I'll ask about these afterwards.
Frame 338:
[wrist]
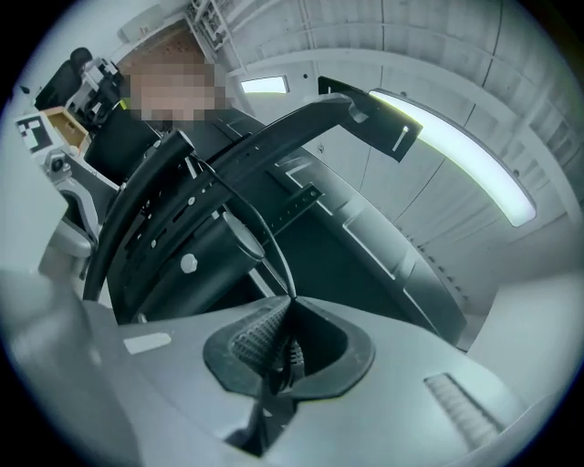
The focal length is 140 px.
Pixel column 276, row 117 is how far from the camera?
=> 205.7 cm
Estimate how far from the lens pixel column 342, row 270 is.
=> 22.7 cm
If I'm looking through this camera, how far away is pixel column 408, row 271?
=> 22.9 cm
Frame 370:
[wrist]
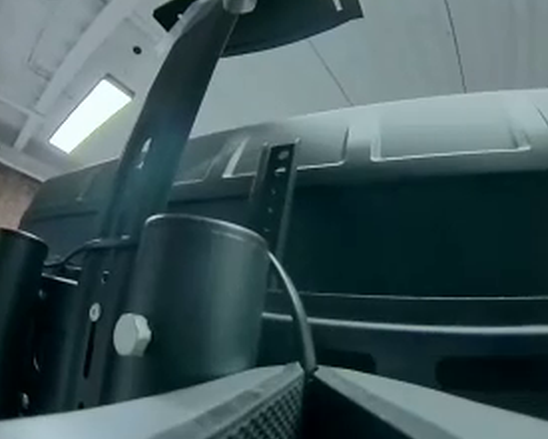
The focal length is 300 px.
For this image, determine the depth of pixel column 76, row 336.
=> 17.1 cm
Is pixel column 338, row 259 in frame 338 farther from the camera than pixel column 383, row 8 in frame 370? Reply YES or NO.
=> NO
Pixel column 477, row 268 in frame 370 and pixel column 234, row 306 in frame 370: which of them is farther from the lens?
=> Pixel column 477, row 268 in frame 370
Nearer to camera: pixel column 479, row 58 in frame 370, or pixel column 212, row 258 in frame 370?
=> Pixel column 212, row 258 in frame 370
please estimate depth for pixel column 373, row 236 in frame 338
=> 25.4 cm
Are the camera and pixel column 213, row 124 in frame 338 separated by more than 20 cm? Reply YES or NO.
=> YES
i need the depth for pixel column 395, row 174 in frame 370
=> 23.5 cm
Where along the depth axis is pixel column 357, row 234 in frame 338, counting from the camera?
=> 25.4 cm
